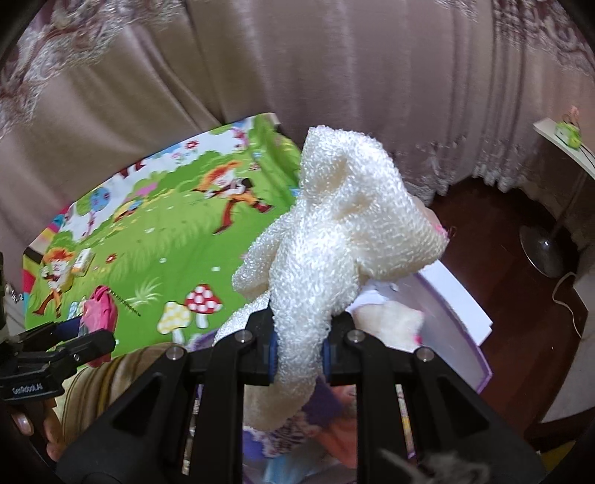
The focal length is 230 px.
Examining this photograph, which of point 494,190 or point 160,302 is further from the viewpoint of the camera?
point 494,190

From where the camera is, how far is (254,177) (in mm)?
499

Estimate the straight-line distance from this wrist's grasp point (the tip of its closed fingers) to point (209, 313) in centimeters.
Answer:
21.1

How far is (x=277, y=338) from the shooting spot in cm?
8.1

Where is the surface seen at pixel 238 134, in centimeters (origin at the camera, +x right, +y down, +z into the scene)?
(-19.5, -30.3, 64.9)

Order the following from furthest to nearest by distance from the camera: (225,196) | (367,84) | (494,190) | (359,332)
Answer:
1. (494,190)
2. (367,84)
3. (225,196)
4. (359,332)

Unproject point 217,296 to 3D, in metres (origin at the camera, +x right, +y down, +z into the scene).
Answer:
(-0.117, 0.091, 0.299)

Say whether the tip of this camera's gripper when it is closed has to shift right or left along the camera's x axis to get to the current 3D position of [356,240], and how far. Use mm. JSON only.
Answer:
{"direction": "right", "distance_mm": 21}

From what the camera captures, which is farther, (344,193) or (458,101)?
(458,101)

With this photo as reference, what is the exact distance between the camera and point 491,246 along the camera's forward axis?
0.93 meters

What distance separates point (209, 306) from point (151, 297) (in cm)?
12.1

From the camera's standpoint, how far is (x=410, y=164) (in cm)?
86.7

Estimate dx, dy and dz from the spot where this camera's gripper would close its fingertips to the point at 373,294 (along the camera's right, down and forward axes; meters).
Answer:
(0.126, 0.074, 0.248)

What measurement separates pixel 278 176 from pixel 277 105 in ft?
1.11

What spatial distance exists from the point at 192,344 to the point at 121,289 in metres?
0.21

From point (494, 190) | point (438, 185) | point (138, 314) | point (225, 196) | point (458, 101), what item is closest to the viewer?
point (138, 314)

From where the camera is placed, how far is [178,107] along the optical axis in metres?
0.54

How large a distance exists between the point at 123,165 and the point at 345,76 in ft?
2.53

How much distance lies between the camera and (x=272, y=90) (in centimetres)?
59.9

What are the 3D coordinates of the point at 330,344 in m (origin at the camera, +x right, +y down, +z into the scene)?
(0.011, 0.041, 0.076)

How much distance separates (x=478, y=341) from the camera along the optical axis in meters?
0.28

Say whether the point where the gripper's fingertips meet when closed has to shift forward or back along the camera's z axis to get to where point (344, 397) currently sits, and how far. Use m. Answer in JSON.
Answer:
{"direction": "forward", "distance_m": 0.069}

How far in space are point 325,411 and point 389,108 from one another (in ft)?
2.71

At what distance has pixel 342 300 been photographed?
0.292 feet

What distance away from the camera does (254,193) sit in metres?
0.46

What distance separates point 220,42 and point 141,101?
278 millimetres

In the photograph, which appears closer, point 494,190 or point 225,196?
point 225,196
